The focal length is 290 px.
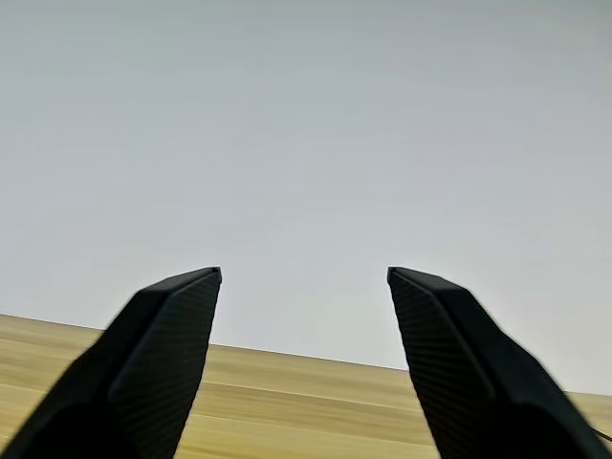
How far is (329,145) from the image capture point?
2.443 feet

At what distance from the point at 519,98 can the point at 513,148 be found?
0.119 meters

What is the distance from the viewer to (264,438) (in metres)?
0.408

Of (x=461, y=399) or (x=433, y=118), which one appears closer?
(x=461, y=399)

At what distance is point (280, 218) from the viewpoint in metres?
0.760

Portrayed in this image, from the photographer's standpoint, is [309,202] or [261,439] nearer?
[261,439]

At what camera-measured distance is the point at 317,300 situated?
75.9 centimetres

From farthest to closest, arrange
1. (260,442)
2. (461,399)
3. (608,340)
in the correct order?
(608,340), (260,442), (461,399)

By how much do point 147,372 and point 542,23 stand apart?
102.6 cm

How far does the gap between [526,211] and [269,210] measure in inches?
24.94

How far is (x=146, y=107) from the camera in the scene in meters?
0.768

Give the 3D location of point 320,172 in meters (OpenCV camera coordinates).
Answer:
(0.038, -0.194, 0.749)

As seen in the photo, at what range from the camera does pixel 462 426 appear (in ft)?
0.210

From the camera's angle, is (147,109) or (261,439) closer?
(261,439)

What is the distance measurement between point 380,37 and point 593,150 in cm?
57.7

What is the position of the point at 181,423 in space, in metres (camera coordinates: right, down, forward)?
(-0.034, 0.047, 0.078)

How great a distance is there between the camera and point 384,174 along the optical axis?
73.6 cm

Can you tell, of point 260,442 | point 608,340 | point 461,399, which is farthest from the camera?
point 608,340

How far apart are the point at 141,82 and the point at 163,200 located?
31.0 cm

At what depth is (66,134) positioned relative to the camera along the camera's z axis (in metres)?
0.780

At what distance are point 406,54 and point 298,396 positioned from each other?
812 millimetres

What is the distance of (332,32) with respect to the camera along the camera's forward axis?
71.9 centimetres

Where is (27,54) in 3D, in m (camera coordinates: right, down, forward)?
(-0.754, -0.522, 0.760)
